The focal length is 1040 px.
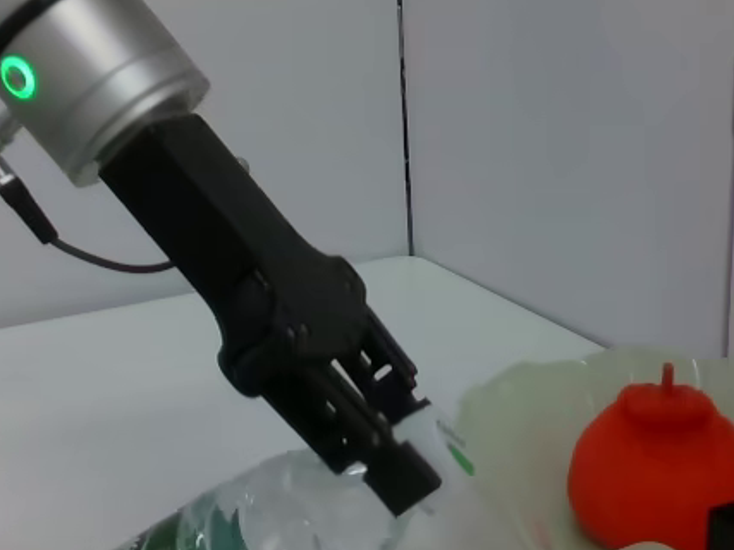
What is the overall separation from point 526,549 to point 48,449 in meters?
0.301

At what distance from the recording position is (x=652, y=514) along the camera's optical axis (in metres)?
0.459

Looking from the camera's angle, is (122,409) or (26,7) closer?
(26,7)

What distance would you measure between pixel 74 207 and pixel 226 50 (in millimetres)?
180

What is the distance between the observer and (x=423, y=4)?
88.1 cm

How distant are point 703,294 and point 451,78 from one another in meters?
0.318

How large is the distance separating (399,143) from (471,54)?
14.8 centimetres

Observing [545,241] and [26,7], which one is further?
[545,241]

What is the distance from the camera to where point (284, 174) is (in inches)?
36.24

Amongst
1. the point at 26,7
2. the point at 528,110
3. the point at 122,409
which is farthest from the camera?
the point at 528,110

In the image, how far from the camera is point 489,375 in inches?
27.44

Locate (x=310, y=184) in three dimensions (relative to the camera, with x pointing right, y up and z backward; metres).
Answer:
(-0.051, 0.081, -0.932)

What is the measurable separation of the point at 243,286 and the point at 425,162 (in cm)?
61.8

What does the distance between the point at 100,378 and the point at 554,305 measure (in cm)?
33.7

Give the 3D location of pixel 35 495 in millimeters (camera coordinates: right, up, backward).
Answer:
(-180, -120, -574)

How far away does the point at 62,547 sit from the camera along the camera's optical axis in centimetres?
52.1

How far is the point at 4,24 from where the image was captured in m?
0.325

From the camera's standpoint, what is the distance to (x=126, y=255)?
886 millimetres

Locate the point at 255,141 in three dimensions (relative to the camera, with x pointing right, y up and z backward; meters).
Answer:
(-0.097, 0.116, -0.902)

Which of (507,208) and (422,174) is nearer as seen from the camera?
(507,208)

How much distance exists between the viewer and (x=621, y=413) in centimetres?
48.8

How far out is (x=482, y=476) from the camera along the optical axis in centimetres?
49.6

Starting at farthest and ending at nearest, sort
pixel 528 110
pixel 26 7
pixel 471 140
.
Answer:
pixel 471 140 → pixel 528 110 → pixel 26 7
